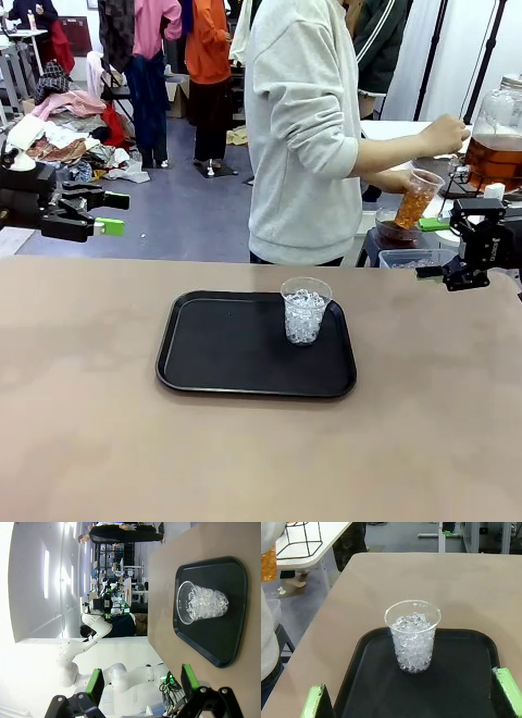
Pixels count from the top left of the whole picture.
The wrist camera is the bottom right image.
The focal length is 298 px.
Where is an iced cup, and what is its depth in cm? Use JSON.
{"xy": [412, 636], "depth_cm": 45.9}
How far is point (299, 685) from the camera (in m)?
0.490
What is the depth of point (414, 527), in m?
3.711
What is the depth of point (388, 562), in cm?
89.9
